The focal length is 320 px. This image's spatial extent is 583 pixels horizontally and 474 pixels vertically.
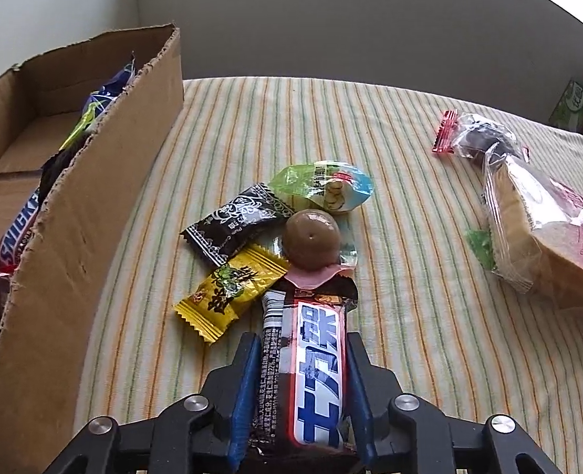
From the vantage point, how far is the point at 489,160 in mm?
175

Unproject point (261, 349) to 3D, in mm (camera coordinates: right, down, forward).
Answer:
(-10, 39, 107)

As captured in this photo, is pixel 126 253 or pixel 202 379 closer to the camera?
pixel 202 379

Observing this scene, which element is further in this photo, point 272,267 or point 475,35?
point 475,35

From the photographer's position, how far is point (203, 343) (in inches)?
4.66

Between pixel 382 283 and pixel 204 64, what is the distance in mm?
656

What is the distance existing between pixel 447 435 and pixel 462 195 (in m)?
0.162

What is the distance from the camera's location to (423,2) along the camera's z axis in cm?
50.3

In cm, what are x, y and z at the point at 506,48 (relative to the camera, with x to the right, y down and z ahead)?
(51.6, -47.4, 55.8)

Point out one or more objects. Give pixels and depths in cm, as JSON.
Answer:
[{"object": "bagged bread loaf", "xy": [549, 246], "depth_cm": 11.6}, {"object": "yellow packet", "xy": [231, 290], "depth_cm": 12.6}, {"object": "green-blue packet", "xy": [322, 186], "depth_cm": 14.9}, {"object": "wrapped candy", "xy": [480, 141], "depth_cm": 19.0}, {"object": "round brown sweet", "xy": [311, 236], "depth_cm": 13.6}, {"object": "open cardboard box", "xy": [61, 246], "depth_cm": 8.5}]

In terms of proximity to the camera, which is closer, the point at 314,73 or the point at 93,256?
the point at 93,256

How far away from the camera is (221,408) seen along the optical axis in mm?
73

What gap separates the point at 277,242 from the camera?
0.149 meters

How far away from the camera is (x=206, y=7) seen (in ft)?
1.664

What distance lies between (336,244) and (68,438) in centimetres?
14.0

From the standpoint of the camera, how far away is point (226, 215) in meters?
0.147

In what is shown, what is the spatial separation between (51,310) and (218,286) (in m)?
0.067

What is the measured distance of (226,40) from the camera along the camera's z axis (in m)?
0.572
